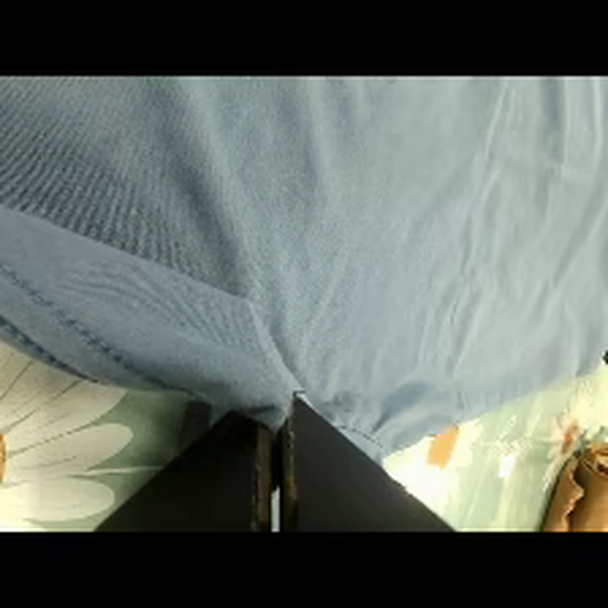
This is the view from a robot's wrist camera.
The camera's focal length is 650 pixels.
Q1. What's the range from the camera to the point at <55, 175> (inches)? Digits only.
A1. 6.5

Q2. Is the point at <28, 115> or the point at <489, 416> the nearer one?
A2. point at <28, 115>

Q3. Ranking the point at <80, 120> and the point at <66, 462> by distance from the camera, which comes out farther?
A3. point at <66, 462>

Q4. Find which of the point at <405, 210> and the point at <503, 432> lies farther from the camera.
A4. point at <503, 432>

